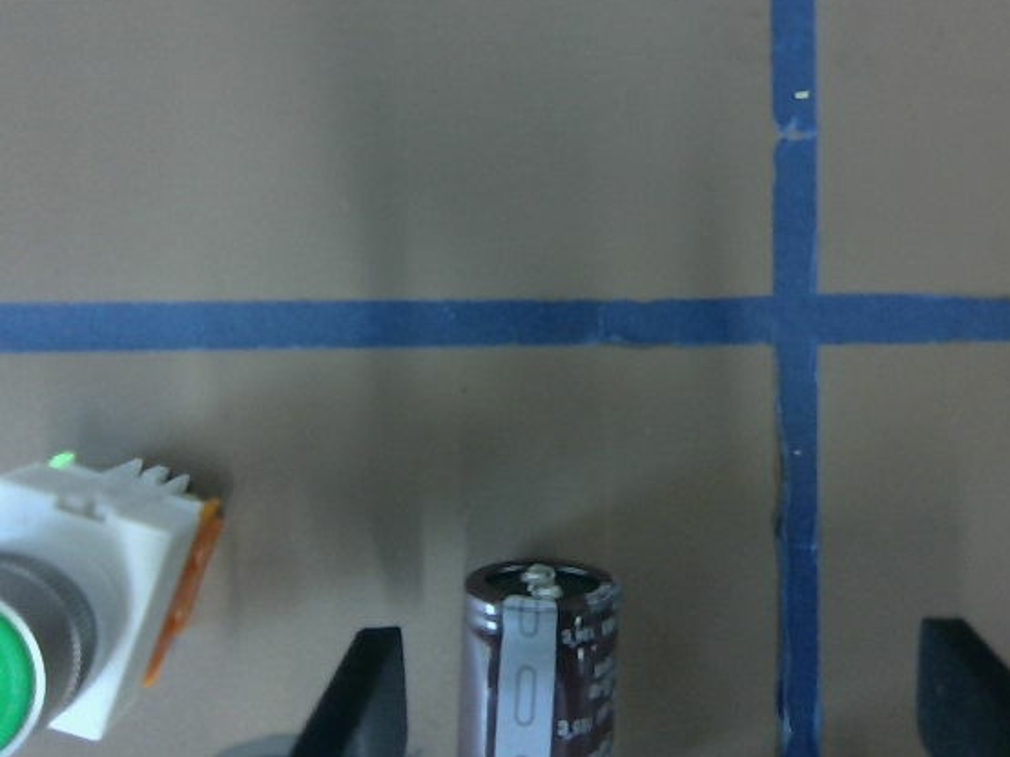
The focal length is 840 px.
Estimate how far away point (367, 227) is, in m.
0.173
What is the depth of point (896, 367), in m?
0.185
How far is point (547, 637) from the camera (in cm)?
14.9
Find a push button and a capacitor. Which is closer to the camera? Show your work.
Push button: at (90, 611), depth ≈ 12.6 cm
Capacitor: at (540, 664), depth ≈ 14.9 cm
Compare the depths: 12.6 < 14.9
Closer: push button
